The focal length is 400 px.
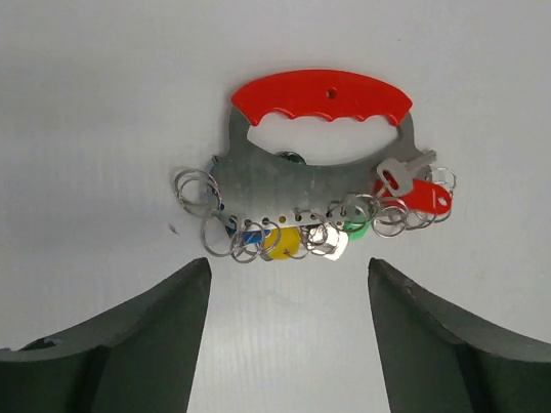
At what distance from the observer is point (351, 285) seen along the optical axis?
0.817 feet

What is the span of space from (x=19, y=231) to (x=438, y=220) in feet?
0.792

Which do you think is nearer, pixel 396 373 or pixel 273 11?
pixel 396 373

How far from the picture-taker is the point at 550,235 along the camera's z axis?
0.308m

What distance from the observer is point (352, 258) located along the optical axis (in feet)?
0.811

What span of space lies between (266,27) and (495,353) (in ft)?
0.658

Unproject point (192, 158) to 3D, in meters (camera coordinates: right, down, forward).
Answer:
(-0.043, -0.025, 0.211)

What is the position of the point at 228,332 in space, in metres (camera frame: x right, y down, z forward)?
(-0.026, 0.071, 0.225)

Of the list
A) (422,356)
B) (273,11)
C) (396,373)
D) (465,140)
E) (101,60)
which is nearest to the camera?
(422,356)

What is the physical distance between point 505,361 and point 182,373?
0.291 ft

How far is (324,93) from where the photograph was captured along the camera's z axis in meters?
0.225

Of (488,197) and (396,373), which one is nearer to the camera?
(396,373)

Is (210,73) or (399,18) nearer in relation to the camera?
(210,73)

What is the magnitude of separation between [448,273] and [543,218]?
10.0 cm

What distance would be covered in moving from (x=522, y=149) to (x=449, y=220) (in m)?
0.084

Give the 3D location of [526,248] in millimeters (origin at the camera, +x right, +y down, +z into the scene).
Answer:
(194, 32, 300)

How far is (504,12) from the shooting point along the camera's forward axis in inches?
10.74

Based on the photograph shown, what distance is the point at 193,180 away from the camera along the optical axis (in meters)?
0.212

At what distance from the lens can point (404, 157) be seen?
249mm

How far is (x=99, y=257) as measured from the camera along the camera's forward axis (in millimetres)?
200

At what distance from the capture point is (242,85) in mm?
216

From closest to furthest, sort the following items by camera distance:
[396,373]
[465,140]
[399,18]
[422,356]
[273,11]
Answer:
[422,356] → [396,373] → [273,11] → [399,18] → [465,140]
